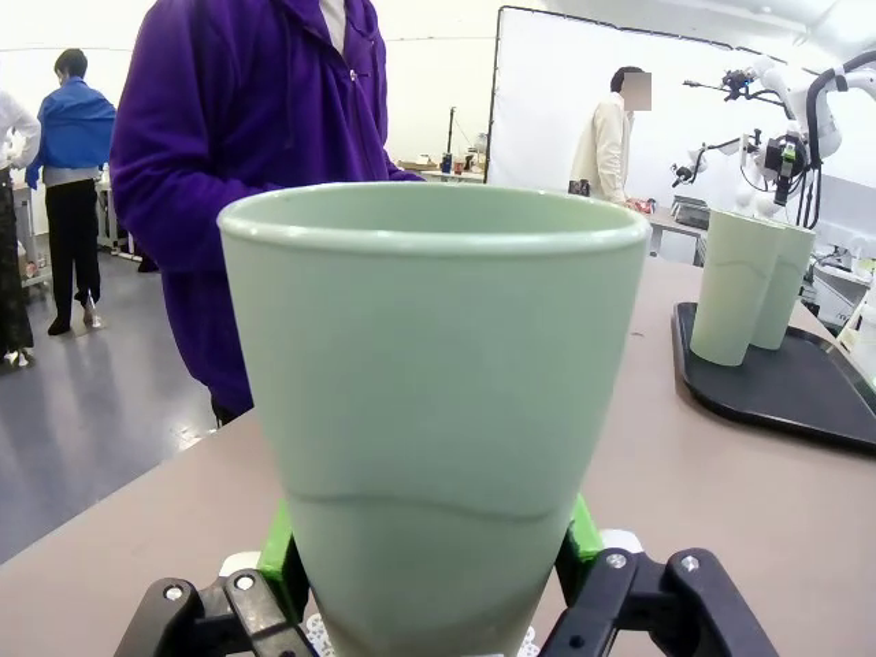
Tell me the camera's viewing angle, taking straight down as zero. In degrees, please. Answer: 69°.
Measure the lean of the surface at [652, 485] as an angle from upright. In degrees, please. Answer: 90°.
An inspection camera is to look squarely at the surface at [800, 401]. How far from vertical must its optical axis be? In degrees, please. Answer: 1°.
